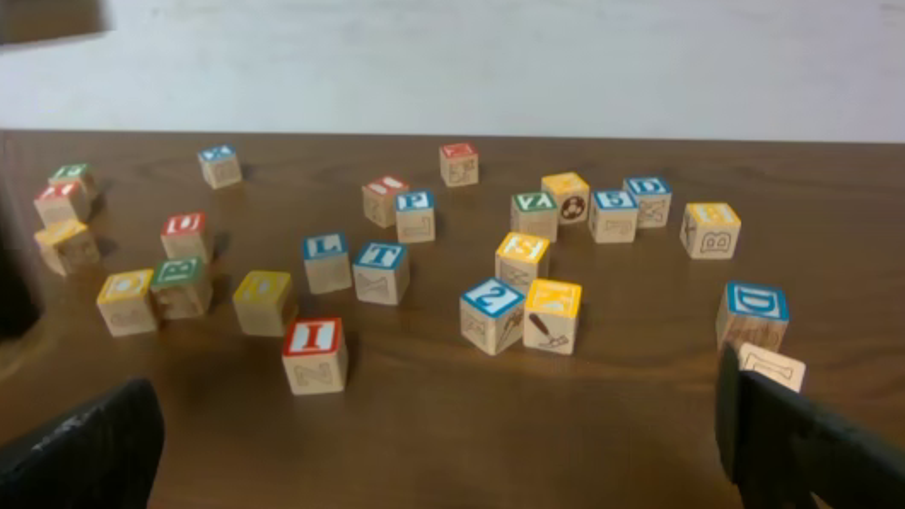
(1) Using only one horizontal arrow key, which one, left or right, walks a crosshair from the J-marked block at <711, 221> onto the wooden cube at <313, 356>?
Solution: left
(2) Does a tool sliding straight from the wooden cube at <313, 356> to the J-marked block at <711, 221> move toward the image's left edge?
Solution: no
